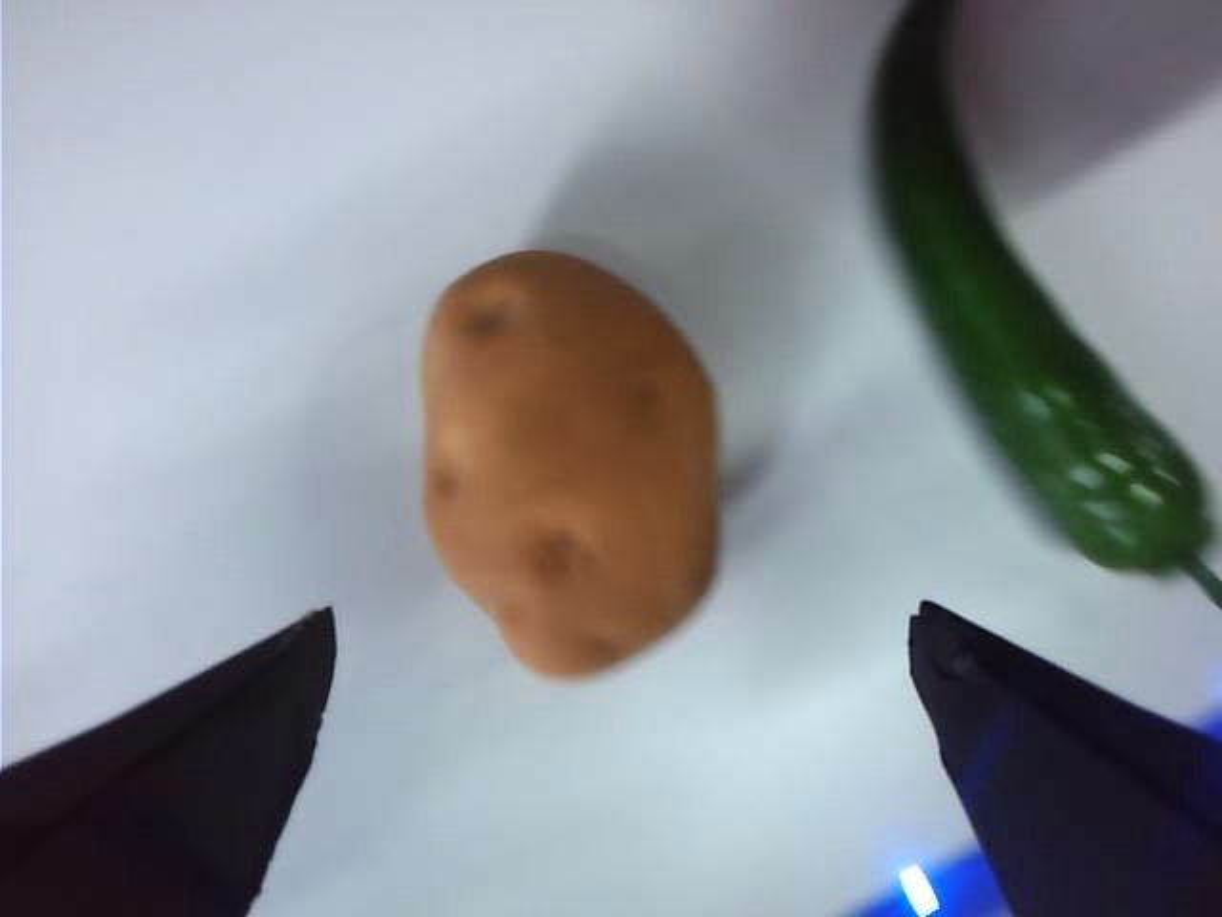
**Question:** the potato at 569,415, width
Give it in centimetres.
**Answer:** My estimate is 5.7 cm.

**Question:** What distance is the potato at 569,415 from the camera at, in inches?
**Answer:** 6.2 in.

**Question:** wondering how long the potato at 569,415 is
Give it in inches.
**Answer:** It measures roughly 3.3 in.

